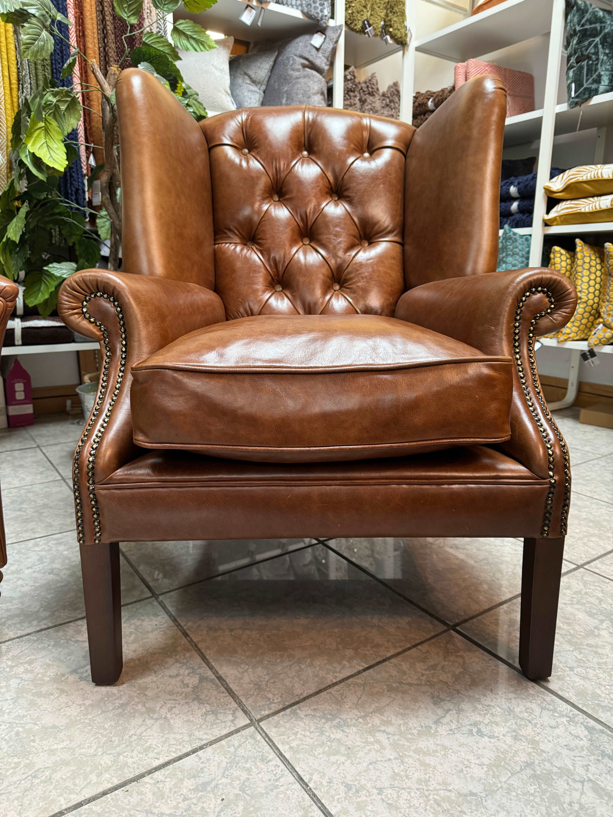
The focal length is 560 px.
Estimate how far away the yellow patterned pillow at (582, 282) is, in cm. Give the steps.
Edge pixels: (593, 246), (573, 340)
True size ≈ 36.5 cm
Apparent size = sqrt((593 - 573)^2 + (340 - 246)^2) = 96 px
Distance = focal length * true size / apparent size = 560 * 36.5 / 96 = 212.9 cm
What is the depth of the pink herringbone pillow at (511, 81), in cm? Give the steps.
Edge pixels: (454, 78), (533, 98)
True size ≈ 36.4 cm
Apparent size = sqrt((533 - 454)^2 + (98 - 78)^2) = 81 px
Distance = focal length * true size / apparent size = 560 * 36.4 / 81 = 251.7 cm
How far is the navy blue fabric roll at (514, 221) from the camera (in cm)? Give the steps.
Edge pixels: (499, 221), (532, 220)
True size ≈ 13.7 cm
Apparent size = sqrt((532 - 499)^2 + (221 - 220)^2) = 33 px
Distance = focal length * true size / apparent size = 560 * 13.7 / 33 = 232.5 cm
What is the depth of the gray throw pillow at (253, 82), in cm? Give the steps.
Edge pixels: (253, 53), (253, 107)
True size ≈ 22.1 cm
Apparent size = 107 - 53 = 54 px
Distance = focal length * true size / apparent size = 560 * 22.1 / 54 = 229.2 cm
